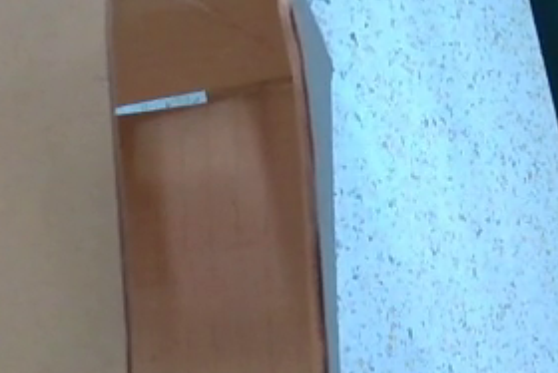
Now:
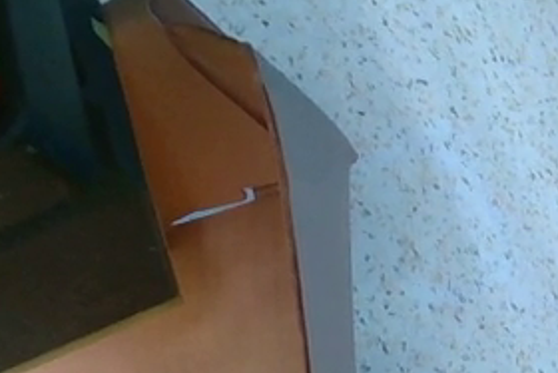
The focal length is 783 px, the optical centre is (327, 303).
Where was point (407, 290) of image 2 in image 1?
hidden
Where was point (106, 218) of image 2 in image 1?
moved
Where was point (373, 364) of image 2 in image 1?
hidden
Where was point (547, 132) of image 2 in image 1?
[446, 78]
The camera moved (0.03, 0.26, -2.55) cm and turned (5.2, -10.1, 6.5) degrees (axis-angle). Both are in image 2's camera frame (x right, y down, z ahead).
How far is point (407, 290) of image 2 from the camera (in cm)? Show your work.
In image 1: hidden, so can't triangulate
Depth by eye ≈ 27.2 cm
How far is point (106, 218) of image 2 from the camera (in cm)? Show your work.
In image 1: it moved, so can't triangulate
Depth by eye ≈ 8.2 cm
